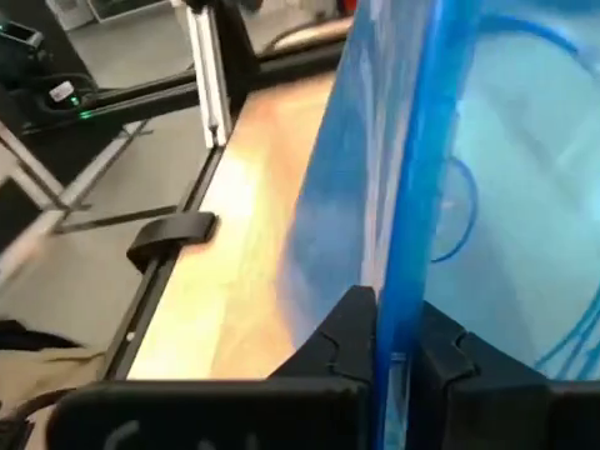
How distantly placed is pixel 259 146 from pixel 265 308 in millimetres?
148

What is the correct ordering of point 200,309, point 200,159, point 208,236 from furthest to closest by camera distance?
point 200,159
point 208,236
point 200,309

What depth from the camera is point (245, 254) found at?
0.22m

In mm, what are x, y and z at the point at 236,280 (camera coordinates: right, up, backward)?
(-31, -28, -206)

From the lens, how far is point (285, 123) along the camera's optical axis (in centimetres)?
31.5

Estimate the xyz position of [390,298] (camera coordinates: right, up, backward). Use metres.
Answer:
(0.018, -0.014, -0.077)

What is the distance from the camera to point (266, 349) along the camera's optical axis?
0.17m

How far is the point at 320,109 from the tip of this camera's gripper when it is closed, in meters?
0.23

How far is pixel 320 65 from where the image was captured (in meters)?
0.38

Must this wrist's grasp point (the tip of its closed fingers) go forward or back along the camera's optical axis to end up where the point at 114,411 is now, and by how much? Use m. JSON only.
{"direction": "back", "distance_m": 0.071}

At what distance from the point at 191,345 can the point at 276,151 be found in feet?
0.49

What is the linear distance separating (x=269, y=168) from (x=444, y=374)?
0.23 m

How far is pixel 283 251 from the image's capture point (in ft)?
0.69

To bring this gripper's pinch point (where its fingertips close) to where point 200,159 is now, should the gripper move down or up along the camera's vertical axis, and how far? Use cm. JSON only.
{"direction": "up", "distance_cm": 6.9}

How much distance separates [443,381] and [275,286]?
0.14m

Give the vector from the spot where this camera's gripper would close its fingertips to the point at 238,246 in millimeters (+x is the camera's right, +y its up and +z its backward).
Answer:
(-54, 7, -118)

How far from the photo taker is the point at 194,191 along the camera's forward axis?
28.0 cm

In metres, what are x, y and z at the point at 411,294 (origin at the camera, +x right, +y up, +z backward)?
(0.021, -0.013, -0.075)

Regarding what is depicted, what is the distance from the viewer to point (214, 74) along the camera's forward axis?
0.35 metres

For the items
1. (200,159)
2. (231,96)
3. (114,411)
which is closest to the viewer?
(114,411)

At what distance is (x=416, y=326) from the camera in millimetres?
75

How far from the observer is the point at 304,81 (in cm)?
36.4

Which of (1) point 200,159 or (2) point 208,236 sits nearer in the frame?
(2) point 208,236

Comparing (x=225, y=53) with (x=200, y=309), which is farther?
(x=225, y=53)

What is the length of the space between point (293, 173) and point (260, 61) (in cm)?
22.3

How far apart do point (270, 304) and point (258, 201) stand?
0.08 m

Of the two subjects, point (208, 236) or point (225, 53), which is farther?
point (225, 53)
